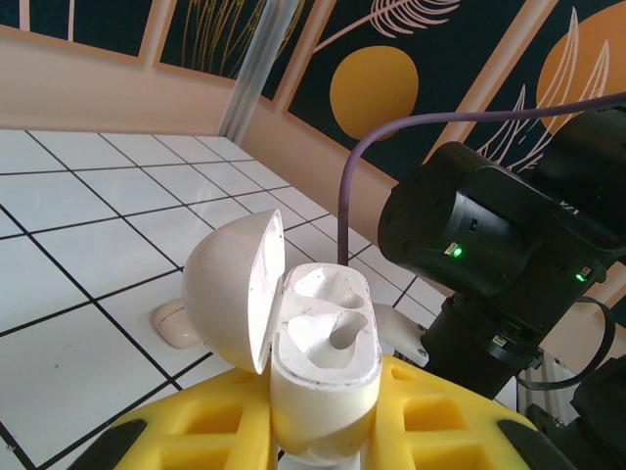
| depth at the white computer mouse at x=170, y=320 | 32.6 cm. |
